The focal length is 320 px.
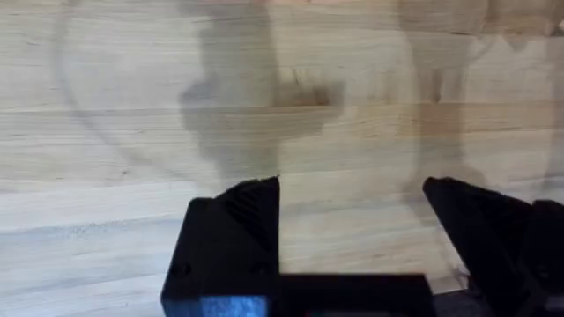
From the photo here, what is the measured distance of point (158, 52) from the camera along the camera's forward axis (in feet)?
1.124

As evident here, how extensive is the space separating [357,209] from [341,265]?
0.104m

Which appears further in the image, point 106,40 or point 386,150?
point 386,150

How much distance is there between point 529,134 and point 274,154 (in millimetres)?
415

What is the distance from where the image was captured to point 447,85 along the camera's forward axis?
44.2cm

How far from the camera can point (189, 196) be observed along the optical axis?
0.410 meters

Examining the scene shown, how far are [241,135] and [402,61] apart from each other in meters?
0.227

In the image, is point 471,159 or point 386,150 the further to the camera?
point 471,159

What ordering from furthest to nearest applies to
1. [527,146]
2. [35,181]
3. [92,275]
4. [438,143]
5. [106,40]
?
[527,146], [438,143], [92,275], [35,181], [106,40]

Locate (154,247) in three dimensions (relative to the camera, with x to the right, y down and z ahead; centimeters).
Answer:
(-16.5, 11.4, 42.5)

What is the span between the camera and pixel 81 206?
1.255 ft

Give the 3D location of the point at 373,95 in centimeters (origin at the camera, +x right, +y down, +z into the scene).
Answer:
(12.3, -8.7, 42.1)

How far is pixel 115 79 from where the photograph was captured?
1.122ft

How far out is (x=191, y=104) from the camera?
0.370 metres

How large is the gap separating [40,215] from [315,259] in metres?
0.368

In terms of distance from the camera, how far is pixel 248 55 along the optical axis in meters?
0.365

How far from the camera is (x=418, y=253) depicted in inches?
21.58

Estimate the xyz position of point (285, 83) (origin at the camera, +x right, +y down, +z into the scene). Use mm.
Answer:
(8, -95, 387)

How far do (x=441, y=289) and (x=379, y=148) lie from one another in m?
0.335

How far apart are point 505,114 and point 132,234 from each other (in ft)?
1.832

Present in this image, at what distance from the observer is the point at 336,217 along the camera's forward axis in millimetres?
479

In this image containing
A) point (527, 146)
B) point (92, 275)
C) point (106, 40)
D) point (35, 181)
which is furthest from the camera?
point (527, 146)

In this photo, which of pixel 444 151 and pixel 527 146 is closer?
pixel 444 151
